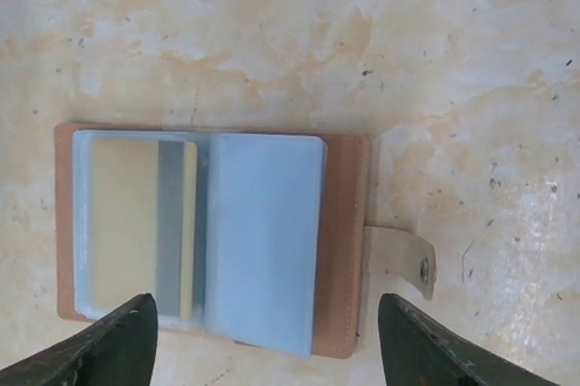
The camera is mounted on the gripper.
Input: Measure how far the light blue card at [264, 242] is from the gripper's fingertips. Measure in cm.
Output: 8.4 centimetres
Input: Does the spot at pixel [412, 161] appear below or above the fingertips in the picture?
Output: above
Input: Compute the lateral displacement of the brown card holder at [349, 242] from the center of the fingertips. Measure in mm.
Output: 35 millimetres right
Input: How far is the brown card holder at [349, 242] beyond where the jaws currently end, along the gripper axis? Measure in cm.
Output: 6.5 centimetres
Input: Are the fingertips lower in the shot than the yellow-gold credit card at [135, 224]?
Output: yes
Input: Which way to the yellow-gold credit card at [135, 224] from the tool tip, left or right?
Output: left
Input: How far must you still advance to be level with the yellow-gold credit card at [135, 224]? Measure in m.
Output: 0.084 metres
